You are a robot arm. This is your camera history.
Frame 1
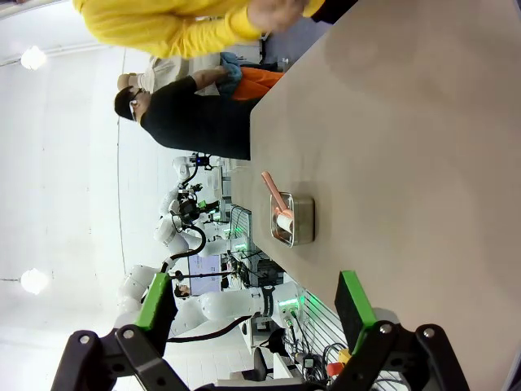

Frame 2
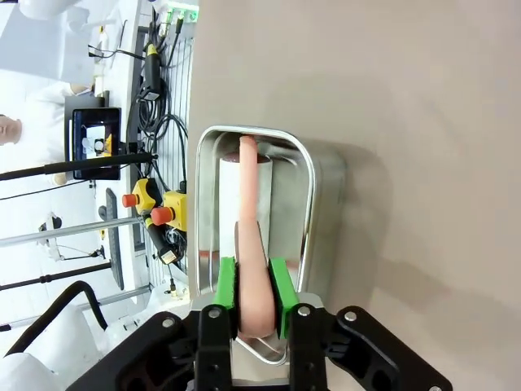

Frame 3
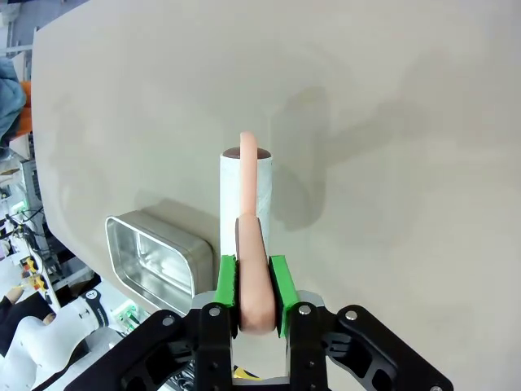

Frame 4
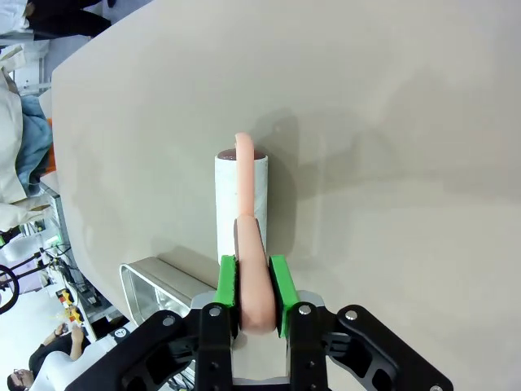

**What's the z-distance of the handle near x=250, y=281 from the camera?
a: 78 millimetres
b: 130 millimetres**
b

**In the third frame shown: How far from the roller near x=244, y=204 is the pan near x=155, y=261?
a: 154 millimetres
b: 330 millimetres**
b

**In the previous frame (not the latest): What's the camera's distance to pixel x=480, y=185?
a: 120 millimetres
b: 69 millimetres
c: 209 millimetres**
c

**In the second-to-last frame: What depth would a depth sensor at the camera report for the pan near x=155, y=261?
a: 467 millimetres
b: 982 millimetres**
a

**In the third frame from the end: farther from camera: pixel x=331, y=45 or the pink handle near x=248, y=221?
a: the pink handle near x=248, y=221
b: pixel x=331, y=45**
b

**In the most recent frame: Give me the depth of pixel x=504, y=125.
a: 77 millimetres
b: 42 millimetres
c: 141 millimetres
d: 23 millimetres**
c

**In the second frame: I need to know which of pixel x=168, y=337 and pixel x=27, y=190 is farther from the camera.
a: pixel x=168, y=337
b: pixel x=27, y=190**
b

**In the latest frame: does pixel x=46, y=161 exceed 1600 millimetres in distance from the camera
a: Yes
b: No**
b

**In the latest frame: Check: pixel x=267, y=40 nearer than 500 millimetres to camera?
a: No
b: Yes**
b

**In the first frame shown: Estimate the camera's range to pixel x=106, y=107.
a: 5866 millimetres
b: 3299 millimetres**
b

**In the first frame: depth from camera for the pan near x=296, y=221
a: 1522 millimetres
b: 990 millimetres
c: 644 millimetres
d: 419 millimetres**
c

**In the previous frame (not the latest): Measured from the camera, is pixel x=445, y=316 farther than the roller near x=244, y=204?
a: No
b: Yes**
b

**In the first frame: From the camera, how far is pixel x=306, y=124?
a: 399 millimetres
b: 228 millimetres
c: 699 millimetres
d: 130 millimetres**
c

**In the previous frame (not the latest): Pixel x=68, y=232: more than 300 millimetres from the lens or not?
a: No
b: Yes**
b

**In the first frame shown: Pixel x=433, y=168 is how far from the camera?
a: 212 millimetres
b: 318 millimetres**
b

